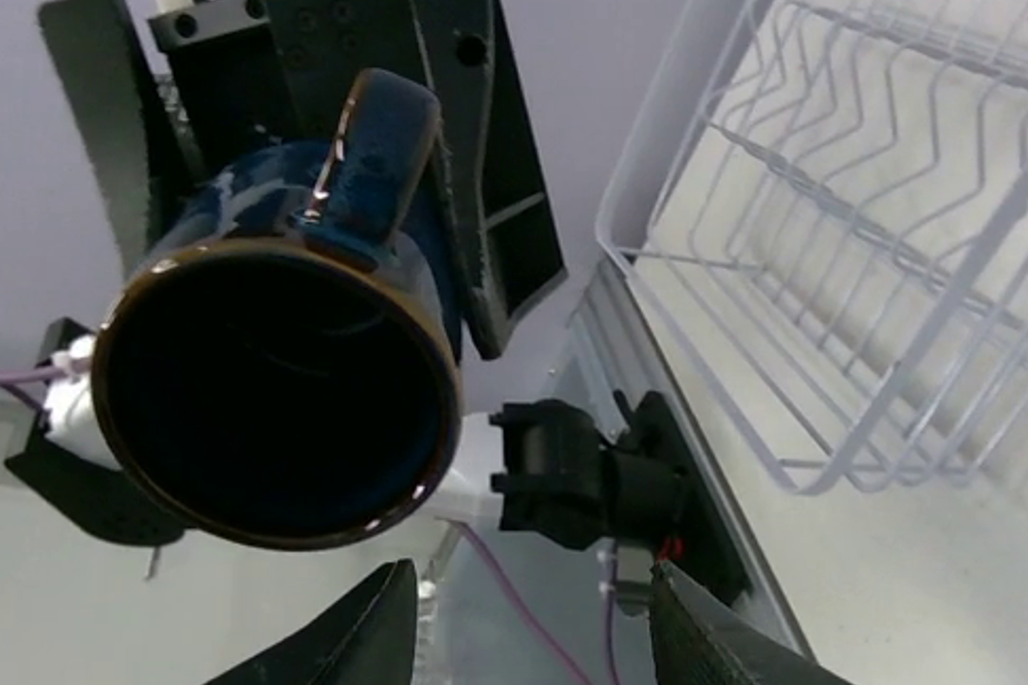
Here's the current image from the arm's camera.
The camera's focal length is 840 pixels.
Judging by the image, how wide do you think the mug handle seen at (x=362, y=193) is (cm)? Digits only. 1.5
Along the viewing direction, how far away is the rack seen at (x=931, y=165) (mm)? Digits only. 448
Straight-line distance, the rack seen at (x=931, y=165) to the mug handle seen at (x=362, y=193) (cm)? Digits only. 41.1
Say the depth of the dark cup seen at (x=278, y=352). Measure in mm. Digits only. 172
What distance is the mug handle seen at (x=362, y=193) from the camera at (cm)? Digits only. 13.4
